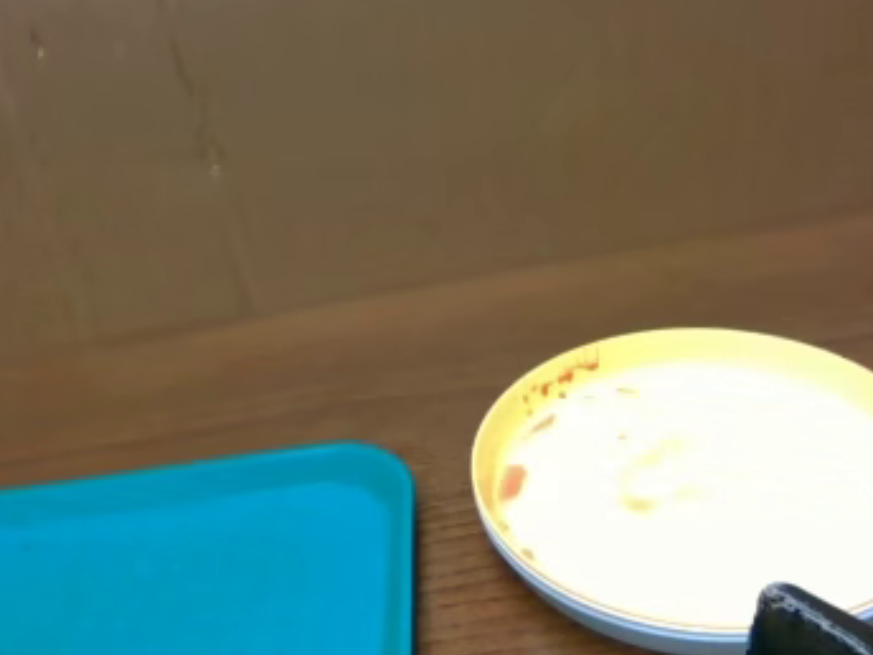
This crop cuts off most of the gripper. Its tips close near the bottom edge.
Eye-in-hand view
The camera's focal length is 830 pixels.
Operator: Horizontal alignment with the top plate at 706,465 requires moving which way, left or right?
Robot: right
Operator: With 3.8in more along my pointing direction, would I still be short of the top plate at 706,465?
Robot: Yes
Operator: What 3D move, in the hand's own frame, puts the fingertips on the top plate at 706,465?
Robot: Right 6.1in / down 5.2in / forward 9.0in
